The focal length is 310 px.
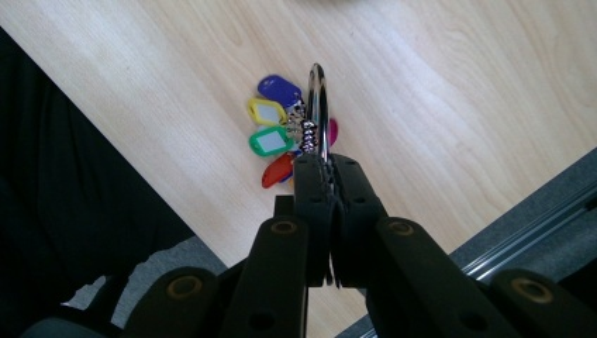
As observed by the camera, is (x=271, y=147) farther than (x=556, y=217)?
No

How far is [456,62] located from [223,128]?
212 millimetres

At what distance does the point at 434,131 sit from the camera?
0.914 feet

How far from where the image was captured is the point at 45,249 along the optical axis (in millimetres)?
298

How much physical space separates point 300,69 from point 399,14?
0.309 ft

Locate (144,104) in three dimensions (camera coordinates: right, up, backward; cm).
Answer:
(-12.6, 5.2, -25.0)

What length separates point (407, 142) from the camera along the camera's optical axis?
27.8 centimetres

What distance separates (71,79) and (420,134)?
0.973 feet

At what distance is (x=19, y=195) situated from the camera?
0.946 ft

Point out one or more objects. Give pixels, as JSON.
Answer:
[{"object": "metal key ring", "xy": [320, 106]}]

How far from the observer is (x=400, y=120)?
27.3cm

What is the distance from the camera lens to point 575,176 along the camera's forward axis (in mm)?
1048

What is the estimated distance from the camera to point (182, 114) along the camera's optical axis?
25.4 cm

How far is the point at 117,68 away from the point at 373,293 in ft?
0.847

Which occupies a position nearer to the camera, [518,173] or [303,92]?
[303,92]

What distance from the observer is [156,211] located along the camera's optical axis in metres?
0.317

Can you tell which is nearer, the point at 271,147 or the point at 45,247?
the point at 271,147

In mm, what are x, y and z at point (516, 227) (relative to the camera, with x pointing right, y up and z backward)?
(771, -208, -1073)
